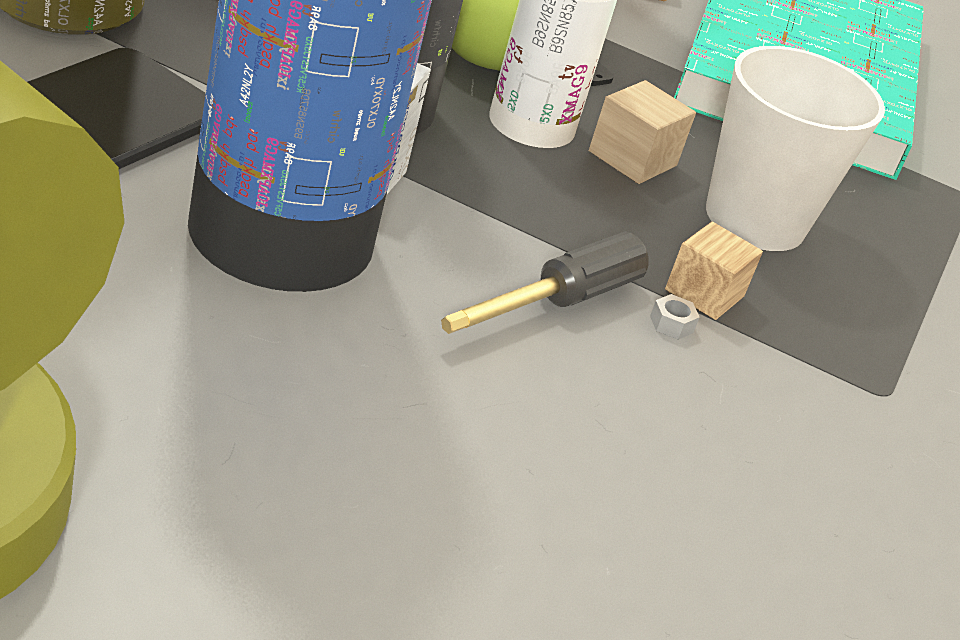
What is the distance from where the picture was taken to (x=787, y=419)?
2.390ft

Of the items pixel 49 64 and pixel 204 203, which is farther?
pixel 49 64

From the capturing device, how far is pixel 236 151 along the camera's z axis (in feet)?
2.235

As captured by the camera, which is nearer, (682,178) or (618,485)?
(618,485)

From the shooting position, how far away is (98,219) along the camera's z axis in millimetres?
488

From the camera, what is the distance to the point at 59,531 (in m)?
0.568

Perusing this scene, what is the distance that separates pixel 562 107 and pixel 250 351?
10.05 inches

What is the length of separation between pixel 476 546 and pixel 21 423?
178 millimetres

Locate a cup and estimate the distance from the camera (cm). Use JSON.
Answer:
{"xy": [785, 150], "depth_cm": 78.8}

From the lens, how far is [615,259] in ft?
2.476

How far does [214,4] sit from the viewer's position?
0.904 meters

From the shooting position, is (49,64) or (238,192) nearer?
(238,192)

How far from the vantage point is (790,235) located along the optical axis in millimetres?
830

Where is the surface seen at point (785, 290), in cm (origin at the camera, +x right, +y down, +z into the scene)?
(15.5, -1.5, 81.0)

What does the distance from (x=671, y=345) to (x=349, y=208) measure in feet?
0.552

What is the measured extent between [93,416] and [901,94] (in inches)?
21.73

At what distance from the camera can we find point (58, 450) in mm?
562

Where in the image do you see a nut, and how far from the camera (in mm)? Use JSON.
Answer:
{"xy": [674, 316], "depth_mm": 753}

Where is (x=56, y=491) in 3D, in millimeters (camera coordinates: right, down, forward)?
(-146, 59, 550)
